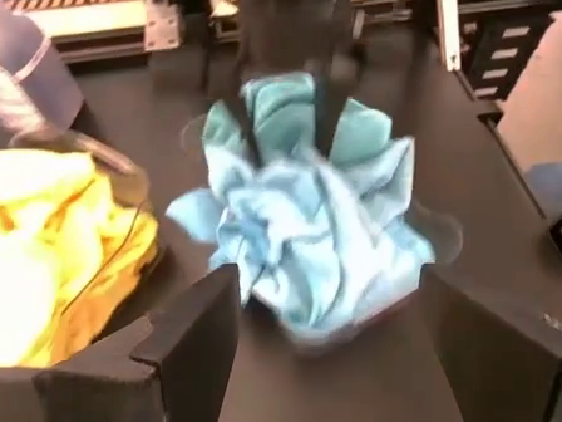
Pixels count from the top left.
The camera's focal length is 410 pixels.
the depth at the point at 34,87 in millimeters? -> 502
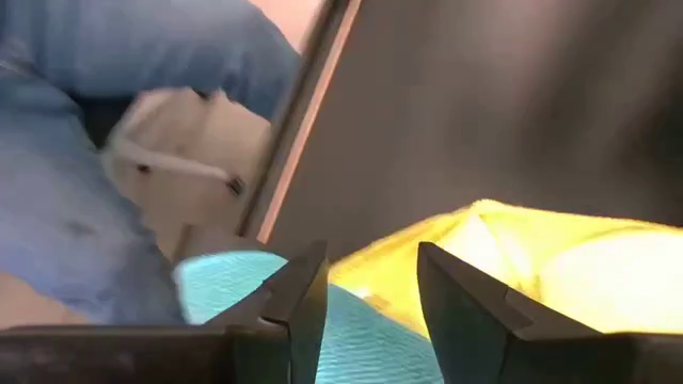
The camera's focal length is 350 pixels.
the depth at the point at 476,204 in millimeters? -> 160
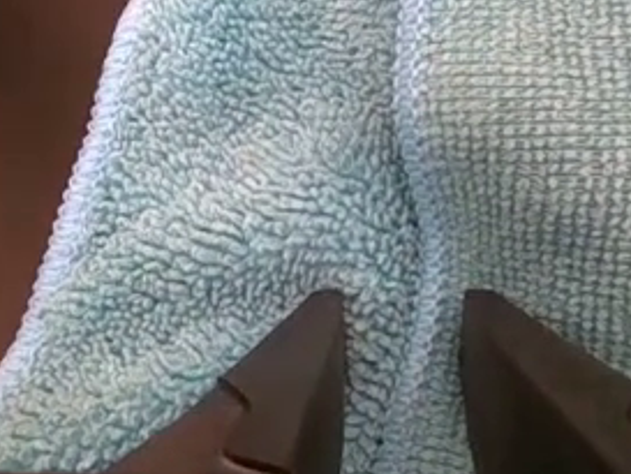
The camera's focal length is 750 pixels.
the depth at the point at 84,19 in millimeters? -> 132
